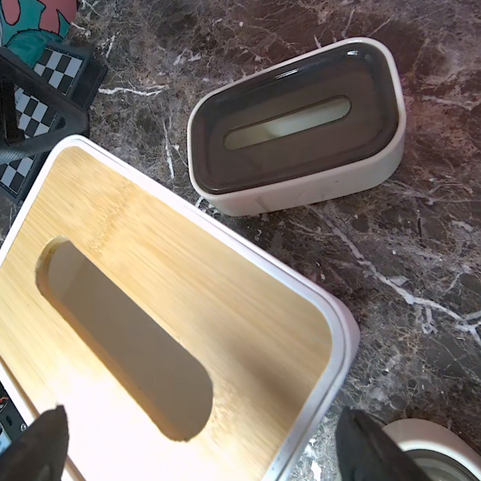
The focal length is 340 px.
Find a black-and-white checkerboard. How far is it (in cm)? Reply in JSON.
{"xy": [59, 66], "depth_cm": 55.5}
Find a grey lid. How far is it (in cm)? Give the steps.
Location: (346, 72)
Endpoints: (191, 149), (394, 89)
Size in the image = sqrt((394 - 191)**2 + (149 - 89)**2) = 212 px
True size ~ 19.0 cm
Distance = focal length * true size / size in the image = 340 * 19.0 / 212 = 30.5 cm
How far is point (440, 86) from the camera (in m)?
0.33
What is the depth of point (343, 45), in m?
0.31
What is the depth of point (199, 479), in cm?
12.3
